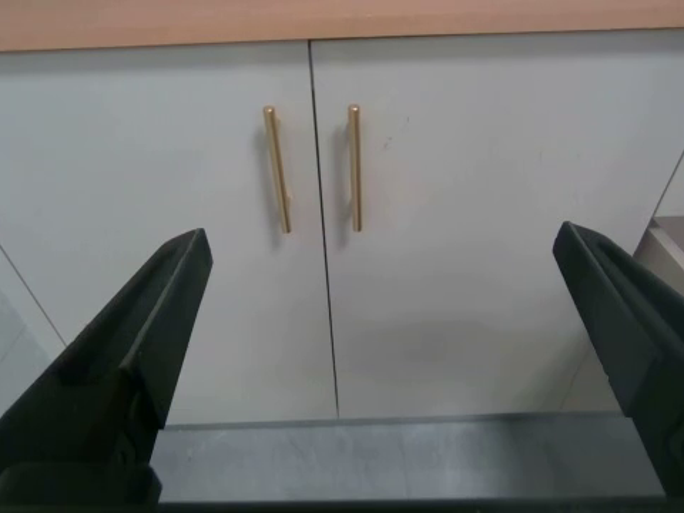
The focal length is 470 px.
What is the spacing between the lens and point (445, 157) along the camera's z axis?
19.33 inches

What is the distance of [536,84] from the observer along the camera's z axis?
443mm

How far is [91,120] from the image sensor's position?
0.45 meters

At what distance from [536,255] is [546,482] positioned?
47.9 cm

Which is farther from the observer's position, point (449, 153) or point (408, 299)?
point (408, 299)

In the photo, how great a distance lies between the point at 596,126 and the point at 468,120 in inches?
5.40

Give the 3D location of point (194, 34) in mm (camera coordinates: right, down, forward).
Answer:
(-124, -187, 395)

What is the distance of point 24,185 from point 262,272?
0.27 metres

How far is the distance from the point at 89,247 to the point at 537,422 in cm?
84.2

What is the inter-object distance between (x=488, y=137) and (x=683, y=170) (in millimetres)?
241

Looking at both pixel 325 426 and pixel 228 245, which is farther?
pixel 325 426

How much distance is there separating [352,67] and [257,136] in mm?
115

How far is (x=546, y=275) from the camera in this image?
2.018 ft

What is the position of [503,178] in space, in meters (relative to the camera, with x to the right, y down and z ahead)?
(0.179, -0.086, 0.512)

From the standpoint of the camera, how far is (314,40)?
40.7 cm

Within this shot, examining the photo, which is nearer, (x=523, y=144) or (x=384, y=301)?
(x=523, y=144)

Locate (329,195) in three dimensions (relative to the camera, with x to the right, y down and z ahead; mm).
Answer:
(-13, -67, 518)

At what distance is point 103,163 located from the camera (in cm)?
47.9

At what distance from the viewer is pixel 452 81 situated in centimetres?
43.7

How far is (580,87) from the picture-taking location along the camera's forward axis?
446 millimetres

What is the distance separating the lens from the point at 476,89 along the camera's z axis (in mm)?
442

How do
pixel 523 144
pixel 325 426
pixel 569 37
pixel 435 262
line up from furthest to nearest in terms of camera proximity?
pixel 325 426 > pixel 435 262 > pixel 523 144 > pixel 569 37

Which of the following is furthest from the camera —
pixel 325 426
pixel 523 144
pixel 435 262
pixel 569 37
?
pixel 325 426
